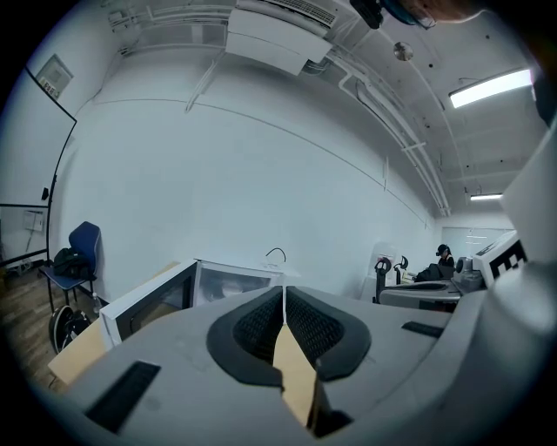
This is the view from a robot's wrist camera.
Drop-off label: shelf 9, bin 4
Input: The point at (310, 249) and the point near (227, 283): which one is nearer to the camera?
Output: the point near (227, 283)
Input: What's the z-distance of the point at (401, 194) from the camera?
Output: approximately 183.9 cm
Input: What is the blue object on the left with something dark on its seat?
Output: It is a chair.
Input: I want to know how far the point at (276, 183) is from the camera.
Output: approximately 106.6 cm
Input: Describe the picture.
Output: A wide-angle gripper view shows a white-walled room with a grey surface, a white-framed box, a blue chair, and a person in the background.
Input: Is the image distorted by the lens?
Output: Yes, strong fisheye distortion
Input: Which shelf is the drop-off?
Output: Shelf 9
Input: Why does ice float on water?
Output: Ice floats because it is less dense than liquid water.
